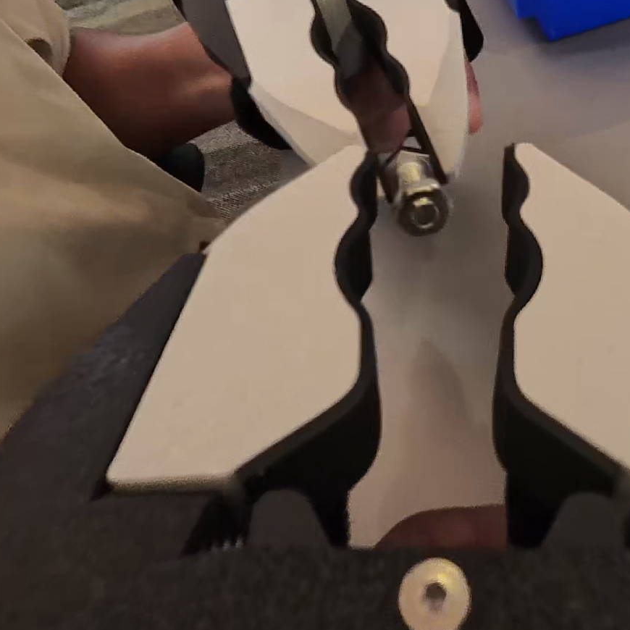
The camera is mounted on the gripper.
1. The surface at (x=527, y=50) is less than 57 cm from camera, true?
Yes.
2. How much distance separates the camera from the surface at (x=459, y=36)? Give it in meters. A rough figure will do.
0.16 m.
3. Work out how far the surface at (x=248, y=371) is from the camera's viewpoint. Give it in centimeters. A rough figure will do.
8 cm.
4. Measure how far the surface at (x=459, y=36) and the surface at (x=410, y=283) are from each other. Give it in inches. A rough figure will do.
5 in.
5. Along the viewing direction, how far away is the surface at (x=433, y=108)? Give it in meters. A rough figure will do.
0.15 m.
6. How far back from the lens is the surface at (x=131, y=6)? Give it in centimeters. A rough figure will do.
255 cm.
